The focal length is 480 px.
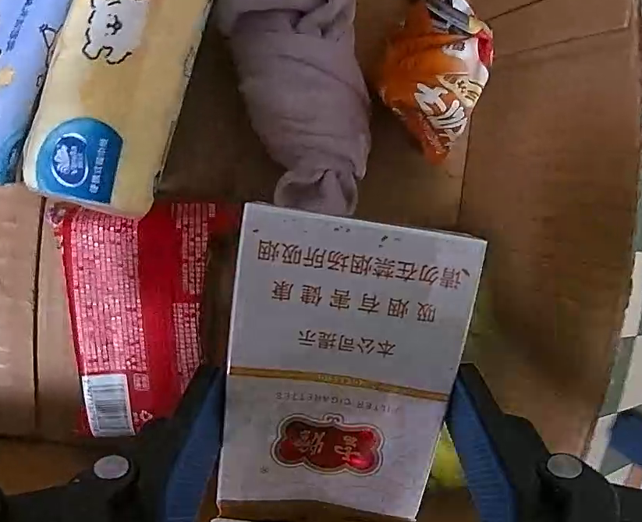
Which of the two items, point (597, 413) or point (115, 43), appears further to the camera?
point (597, 413)

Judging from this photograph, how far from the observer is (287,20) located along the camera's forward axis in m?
0.154

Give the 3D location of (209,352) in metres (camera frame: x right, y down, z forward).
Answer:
(-0.043, 0.035, 0.177)

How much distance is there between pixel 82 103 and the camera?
0.119 m

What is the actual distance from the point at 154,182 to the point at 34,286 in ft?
0.274

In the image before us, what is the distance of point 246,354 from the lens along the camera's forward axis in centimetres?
10.4

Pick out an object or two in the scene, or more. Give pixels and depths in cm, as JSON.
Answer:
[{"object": "white cigarette carton", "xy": [352, 340], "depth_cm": 10.4}, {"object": "open cardboard box", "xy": [555, 200], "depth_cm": 18.6}]

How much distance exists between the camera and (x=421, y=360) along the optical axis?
4.17 inches

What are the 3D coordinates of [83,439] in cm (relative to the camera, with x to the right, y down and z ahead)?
(-10.7, 8.0, 18.5)

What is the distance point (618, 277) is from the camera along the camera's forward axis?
6.16 inches

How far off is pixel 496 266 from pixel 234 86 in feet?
0.474

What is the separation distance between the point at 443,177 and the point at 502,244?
0.048 metres

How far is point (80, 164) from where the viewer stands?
0.122 metres

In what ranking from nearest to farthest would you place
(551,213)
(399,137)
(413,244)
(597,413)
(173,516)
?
1. (173,516)
2. (413,244)
3. (597,413)
4. (551,213)
5. (399,137)

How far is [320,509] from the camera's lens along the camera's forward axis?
11.2 centimetres

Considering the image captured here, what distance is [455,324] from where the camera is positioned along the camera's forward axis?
0.105m

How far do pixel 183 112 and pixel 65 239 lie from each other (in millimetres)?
71

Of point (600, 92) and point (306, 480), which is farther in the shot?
point (600, 92)
